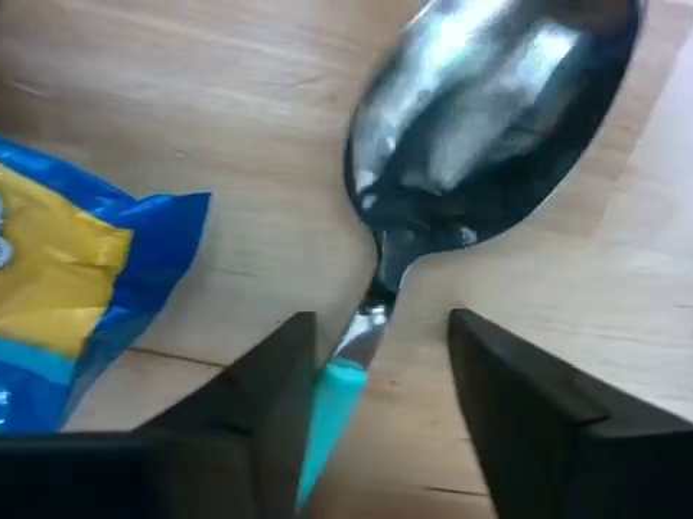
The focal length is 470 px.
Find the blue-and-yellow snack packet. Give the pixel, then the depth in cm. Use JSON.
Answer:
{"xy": [18, 274], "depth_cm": 7.9}

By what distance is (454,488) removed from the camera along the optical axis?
136mm

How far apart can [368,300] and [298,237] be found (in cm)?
2.1

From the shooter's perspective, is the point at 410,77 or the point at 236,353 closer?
the point at 410,77

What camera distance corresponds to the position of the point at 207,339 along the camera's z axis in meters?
0.112

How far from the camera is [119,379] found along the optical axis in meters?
0.119

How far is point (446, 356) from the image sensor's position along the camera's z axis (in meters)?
0.113

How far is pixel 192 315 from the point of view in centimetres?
10.8

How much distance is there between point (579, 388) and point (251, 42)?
3.02 inches

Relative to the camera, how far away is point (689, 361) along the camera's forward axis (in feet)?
0.361

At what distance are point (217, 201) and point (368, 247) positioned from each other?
1.26 inches

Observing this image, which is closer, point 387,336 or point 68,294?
point 68,294

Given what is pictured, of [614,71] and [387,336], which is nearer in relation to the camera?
[614,71]

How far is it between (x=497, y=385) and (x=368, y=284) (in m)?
0.034

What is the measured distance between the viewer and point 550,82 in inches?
3.04

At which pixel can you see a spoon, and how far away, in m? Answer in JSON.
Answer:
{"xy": [494, 100], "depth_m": 0.079}

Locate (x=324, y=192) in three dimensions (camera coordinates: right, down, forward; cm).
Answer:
(-0.4, -1.3, 9.3)

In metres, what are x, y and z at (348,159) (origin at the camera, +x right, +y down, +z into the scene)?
(0.000, -0.019, 0.088)

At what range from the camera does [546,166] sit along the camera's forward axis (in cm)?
8.5
